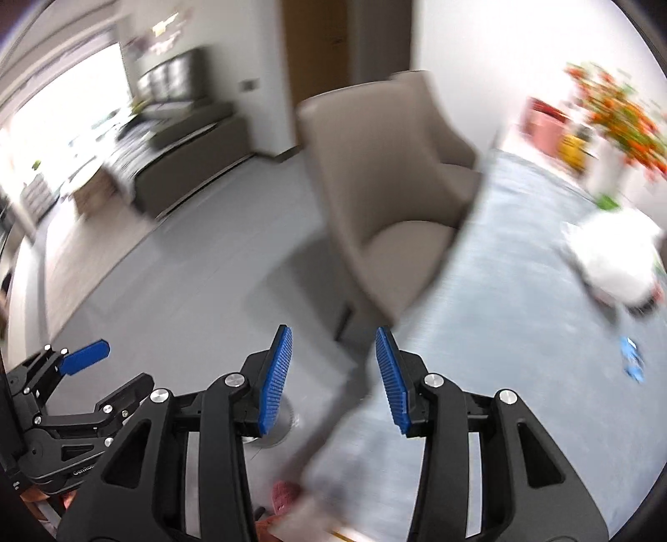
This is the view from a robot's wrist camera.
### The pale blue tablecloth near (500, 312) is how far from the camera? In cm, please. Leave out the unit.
25.3

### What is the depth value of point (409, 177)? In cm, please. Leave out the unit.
65.3

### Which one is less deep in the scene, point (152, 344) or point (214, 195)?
point (152, 344)

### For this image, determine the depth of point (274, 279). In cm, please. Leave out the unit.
120.0

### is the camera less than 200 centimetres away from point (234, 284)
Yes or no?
yes

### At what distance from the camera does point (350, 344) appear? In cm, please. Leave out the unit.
98.4

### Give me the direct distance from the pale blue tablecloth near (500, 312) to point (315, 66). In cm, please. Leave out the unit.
223.9

